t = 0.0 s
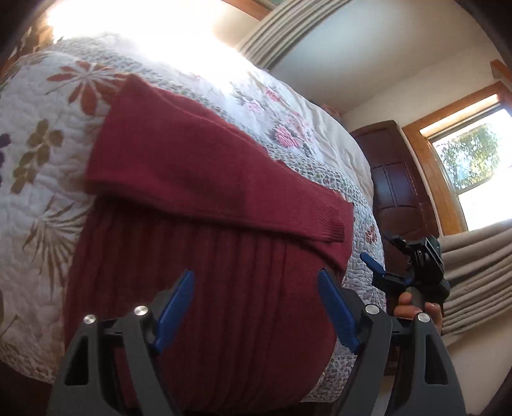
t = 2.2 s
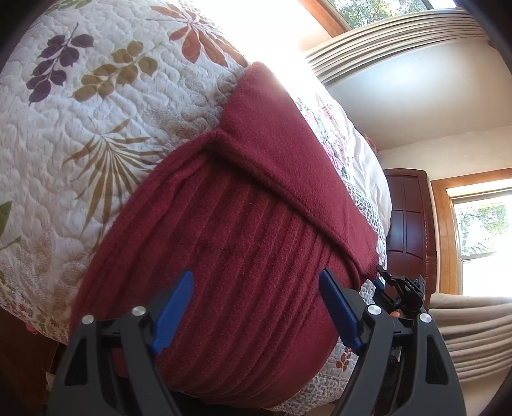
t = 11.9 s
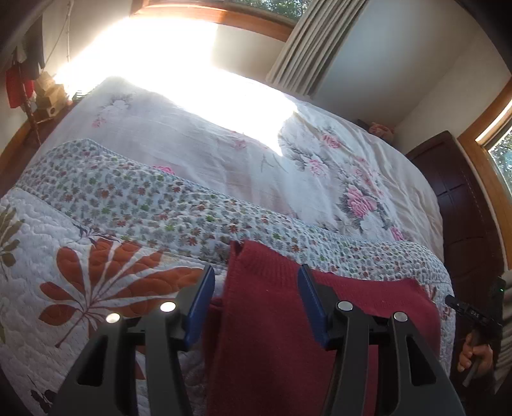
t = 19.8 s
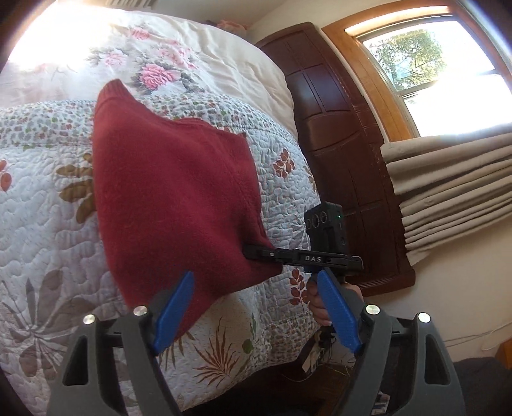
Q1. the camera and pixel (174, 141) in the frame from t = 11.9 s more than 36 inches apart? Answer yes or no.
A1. No

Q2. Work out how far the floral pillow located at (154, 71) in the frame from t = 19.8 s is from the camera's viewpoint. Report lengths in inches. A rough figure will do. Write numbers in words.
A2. Eighteen inches

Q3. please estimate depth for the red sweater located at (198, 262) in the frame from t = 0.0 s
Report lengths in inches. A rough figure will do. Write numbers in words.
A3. Seven inches

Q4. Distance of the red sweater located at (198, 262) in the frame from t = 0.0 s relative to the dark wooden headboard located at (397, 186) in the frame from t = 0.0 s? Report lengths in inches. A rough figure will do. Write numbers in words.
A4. Fifty-four inches

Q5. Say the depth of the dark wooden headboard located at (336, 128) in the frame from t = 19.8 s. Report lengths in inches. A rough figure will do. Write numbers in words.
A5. Thirty-six inches

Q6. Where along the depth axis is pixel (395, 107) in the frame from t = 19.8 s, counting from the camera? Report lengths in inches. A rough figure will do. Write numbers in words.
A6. Twenty-nine inches

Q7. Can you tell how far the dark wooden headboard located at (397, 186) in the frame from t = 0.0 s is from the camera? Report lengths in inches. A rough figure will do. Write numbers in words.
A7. Forty-two inches

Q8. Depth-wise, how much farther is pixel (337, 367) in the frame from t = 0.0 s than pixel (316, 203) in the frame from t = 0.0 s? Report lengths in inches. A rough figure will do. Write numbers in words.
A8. Three inches

